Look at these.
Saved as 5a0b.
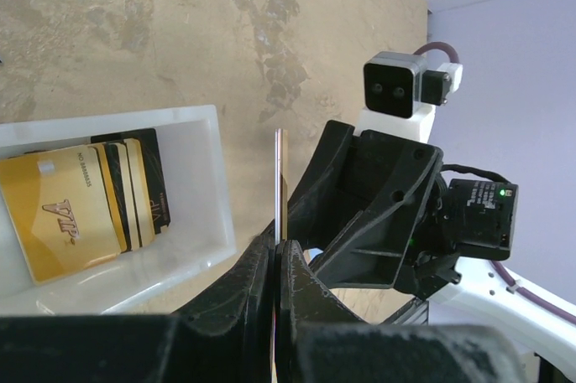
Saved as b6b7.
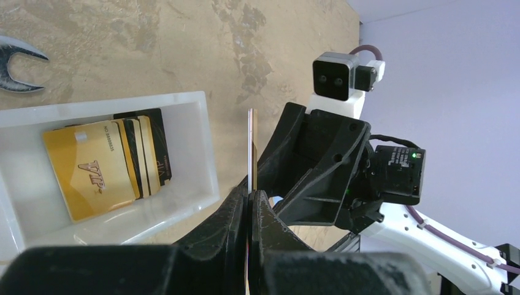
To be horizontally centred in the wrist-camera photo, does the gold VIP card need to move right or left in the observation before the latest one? Right
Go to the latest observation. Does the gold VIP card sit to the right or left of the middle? Left
